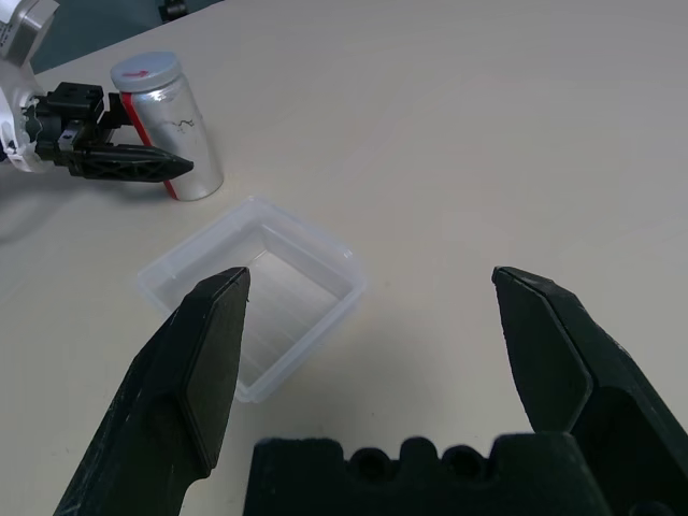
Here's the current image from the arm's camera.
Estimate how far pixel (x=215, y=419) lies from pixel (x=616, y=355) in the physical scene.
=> 8 cm
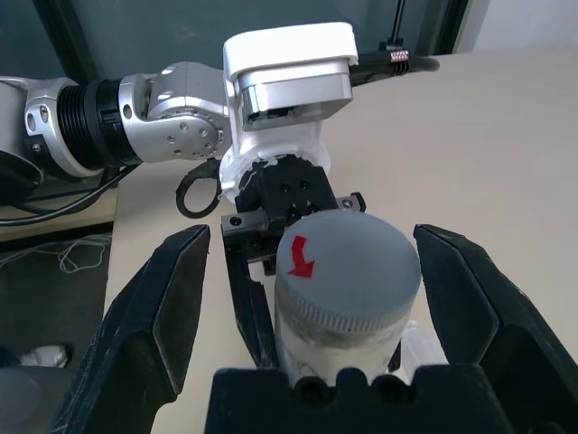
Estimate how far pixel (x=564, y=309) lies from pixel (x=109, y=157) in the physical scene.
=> 39 cm
